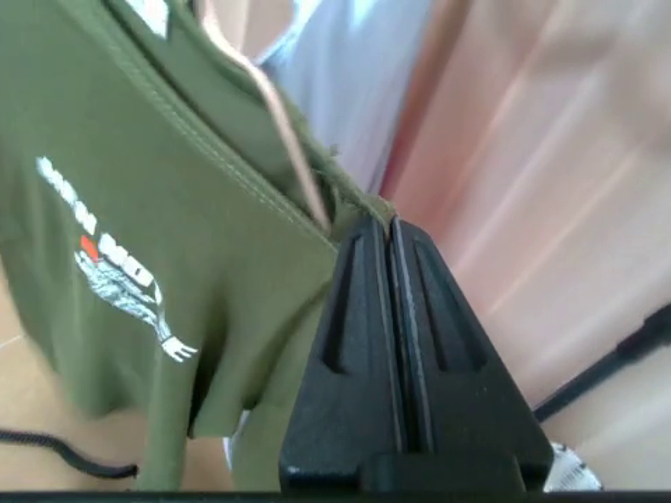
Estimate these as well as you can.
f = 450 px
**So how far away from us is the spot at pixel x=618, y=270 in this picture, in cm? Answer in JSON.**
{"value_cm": 65.9}

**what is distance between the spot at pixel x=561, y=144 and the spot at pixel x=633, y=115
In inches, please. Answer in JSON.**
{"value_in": 3.7}

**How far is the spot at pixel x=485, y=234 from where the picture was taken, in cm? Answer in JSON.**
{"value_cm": 77.0}

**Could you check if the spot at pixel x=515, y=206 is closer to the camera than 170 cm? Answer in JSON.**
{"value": true}

